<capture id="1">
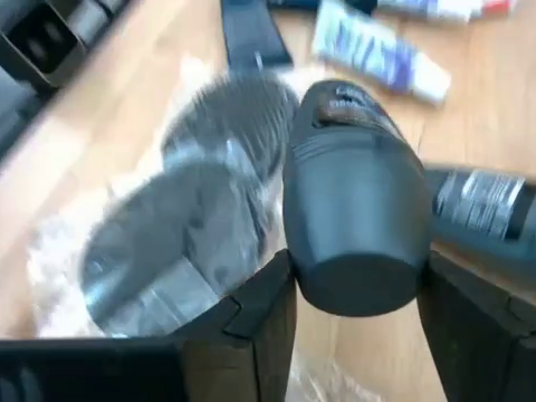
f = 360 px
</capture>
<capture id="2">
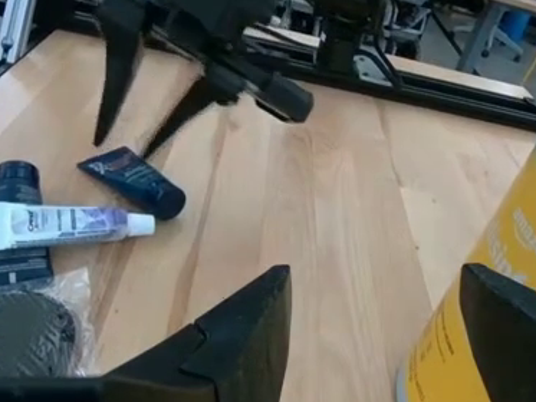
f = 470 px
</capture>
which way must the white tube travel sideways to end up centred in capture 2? right
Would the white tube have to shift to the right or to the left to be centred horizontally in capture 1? left
